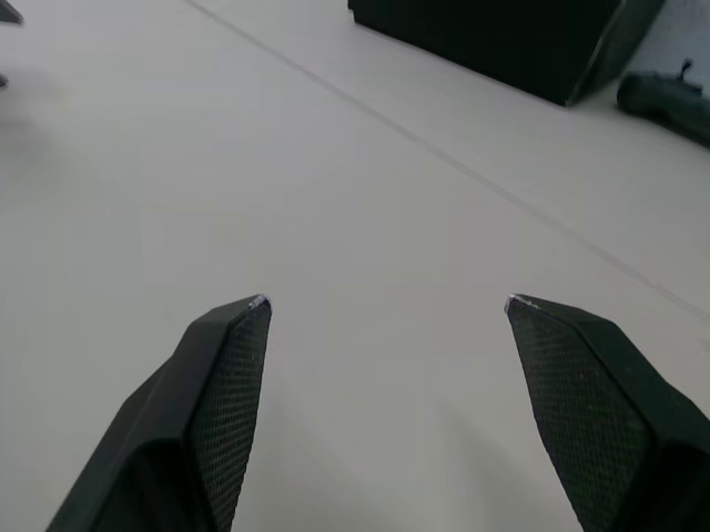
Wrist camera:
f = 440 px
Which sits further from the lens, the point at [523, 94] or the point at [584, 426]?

The point at [523, 94], by depth.

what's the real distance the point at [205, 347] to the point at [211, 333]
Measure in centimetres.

They're about 0.4 centimeters apart.

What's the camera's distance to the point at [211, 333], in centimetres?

It's 7.3 centimeters away.

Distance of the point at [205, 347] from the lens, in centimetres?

Maybe 7.0 centimeters.

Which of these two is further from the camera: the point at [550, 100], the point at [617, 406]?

I'd go with the point at [550, 100].

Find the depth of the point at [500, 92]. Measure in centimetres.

The point at [500, 92] sits about 42.5 centimeters away.

